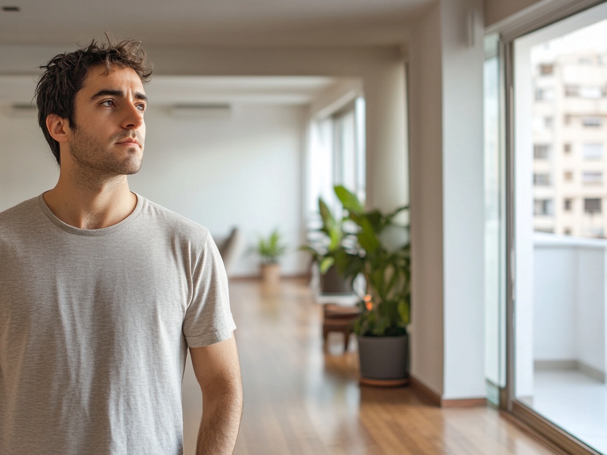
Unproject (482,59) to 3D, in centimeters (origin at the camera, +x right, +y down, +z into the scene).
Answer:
(107, -100, 432)

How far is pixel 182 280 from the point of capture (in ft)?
4.18

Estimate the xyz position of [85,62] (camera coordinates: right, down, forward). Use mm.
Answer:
(-394, -300, 1270)

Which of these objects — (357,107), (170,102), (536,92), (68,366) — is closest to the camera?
(68,366)

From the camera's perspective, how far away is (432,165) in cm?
451

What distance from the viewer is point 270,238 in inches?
442

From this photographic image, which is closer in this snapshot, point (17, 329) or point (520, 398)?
point (17, 329)

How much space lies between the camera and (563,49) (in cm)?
454

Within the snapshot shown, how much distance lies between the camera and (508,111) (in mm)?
4317

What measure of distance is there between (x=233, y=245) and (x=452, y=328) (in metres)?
6.51

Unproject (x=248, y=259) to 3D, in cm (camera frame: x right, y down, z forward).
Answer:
(-89, 51, 1149)

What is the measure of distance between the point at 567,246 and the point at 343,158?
526 centimetres

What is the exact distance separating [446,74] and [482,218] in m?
0.90

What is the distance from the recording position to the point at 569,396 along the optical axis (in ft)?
14.6

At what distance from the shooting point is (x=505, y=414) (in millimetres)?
4249

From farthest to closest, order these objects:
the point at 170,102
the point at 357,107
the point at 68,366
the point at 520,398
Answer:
the point at 170,102 → the point at 357,107 → the point at 520,398 → the point at 68,366

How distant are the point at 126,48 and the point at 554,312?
4.32m

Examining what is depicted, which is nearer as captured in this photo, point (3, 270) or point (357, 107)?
point (3, 270)

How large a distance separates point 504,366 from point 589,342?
758mm

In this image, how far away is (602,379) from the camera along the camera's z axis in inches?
182

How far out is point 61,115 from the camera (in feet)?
4.23

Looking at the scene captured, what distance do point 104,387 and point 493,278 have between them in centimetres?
360

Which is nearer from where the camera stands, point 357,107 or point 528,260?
point 528,260
